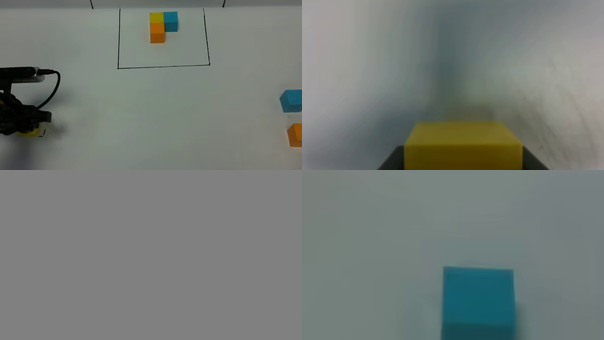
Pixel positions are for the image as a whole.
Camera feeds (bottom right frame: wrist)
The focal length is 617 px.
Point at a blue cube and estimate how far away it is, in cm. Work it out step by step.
Pixel: (478, 310)
Edge pixels: (442, 315), (516, 317)
Size in pixels = √((516 − 442)² + (317 − 315)²) = 74 px
Physical size ≈ 4.8 cm
Distance = focal length × physical size ÷ size in pixels = 617 × 4.8 ÷ 74 = 40.0 cm
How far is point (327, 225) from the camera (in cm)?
50.4
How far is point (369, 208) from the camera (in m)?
0.52
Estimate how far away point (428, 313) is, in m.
0.45
